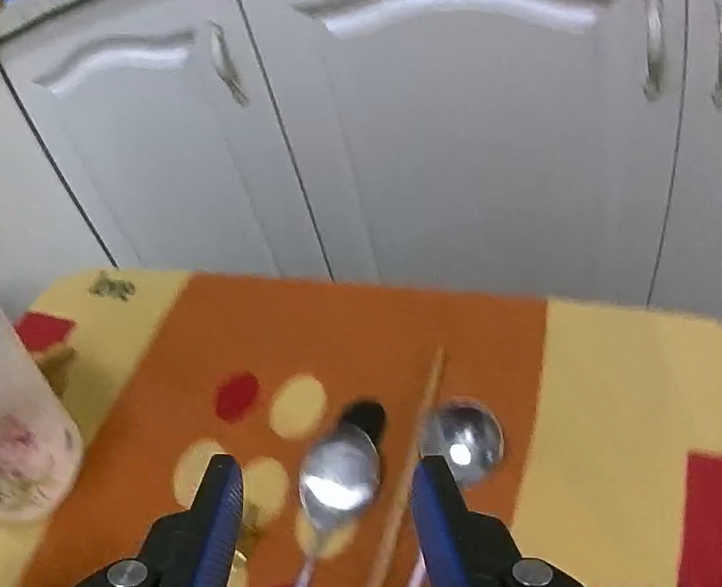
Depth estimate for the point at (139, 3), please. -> 52.7 cm
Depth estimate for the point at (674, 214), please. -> 52.1 cm
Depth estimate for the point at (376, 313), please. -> 33.6 cm
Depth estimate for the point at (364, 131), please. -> 58.8 cm
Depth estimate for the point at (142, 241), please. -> 87.8 cm
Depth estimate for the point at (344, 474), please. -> 24.3 cm
